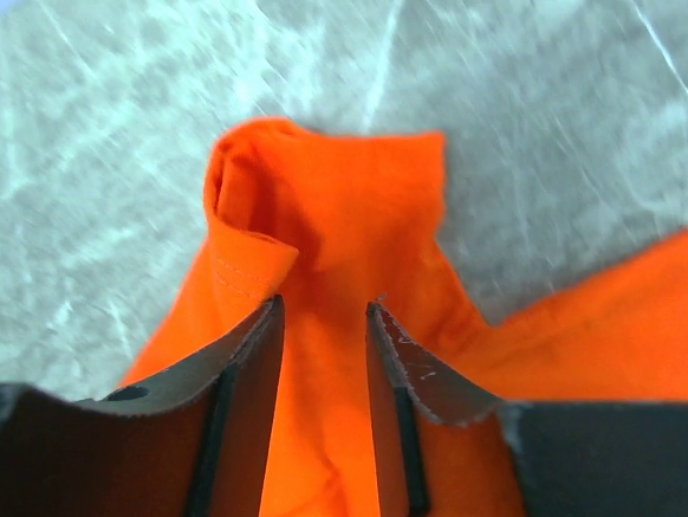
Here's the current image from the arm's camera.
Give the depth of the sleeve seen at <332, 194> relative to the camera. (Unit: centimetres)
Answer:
15.7 cm
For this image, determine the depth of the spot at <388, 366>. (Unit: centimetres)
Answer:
9.2 cm
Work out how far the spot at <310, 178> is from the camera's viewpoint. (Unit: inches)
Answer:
6.2 in
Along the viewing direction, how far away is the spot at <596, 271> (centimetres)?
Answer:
15.6 cm
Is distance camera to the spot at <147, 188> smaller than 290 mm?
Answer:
yes
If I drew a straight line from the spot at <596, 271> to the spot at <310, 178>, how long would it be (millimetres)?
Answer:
102 mm
